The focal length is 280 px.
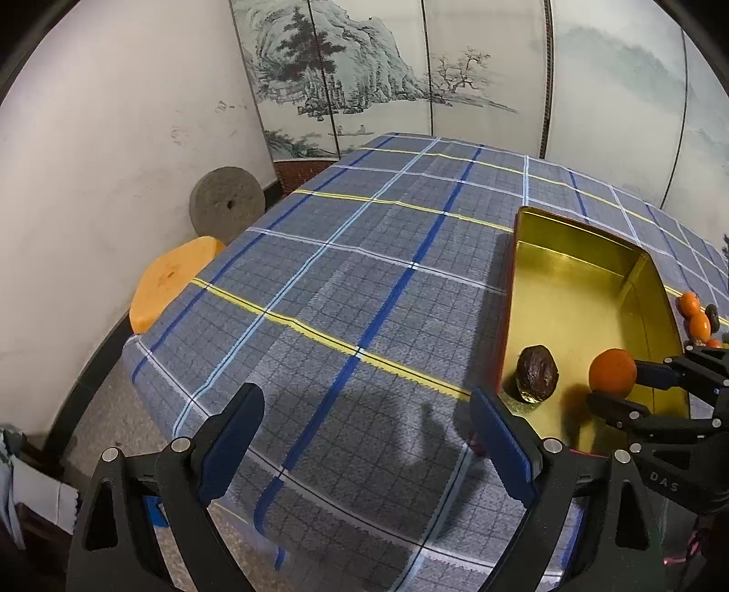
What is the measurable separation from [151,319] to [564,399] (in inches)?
29.32

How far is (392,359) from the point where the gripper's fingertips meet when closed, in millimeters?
80

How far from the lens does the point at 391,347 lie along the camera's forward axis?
214 millimetres

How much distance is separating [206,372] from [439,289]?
0.223 meters

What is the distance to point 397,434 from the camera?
6.68 inches

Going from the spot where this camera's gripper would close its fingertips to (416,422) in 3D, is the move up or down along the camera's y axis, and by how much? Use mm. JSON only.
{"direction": "down", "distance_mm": 42}

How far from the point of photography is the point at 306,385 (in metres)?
0.201

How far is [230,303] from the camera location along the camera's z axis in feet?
0.880

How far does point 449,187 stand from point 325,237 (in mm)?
203

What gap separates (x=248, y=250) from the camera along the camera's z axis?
0.327 metres

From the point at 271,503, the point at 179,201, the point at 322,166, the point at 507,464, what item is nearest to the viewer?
the point at 507,464

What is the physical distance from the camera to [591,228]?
214mm

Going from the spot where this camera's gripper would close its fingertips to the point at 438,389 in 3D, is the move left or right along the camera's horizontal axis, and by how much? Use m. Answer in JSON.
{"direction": "right", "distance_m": 0.052}

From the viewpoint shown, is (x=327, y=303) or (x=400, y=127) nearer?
(x=327, y=303)

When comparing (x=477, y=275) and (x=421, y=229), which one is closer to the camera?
(x=477, y=275)

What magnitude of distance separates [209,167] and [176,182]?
212 millimetres

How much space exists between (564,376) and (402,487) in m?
0.148

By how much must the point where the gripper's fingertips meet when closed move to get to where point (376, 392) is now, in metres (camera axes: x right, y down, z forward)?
(0.008, 0.025, 0.061)

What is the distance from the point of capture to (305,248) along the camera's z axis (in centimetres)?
31.1

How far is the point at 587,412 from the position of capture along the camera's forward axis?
0.495 feet

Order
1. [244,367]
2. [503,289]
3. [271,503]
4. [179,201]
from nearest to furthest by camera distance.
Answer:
[271,503] < [244,367] < [503,289] < [179,201]

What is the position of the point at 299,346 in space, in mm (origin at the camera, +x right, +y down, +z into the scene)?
(-54, 32, 224)

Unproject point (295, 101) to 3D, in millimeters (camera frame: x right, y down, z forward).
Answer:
(-352, -1049, 1109)

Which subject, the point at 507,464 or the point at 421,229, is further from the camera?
the point at 421,229

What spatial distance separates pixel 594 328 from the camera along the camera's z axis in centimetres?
19.4

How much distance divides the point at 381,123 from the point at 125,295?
1.490 meters

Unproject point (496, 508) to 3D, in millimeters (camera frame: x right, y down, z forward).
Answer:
(81, 124, 126)
